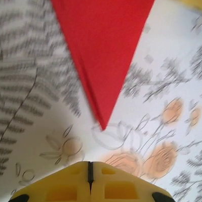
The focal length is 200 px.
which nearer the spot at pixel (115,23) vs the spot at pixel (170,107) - the spot at pixel (115,23)
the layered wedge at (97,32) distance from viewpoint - 3.5 inches
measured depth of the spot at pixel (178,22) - 4.5 inches
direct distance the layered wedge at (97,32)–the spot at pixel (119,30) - 0.5 inches
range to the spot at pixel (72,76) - 3.5 inches
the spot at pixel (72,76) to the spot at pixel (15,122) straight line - 1.2 inches
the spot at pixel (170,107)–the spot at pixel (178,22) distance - 2.1 inches
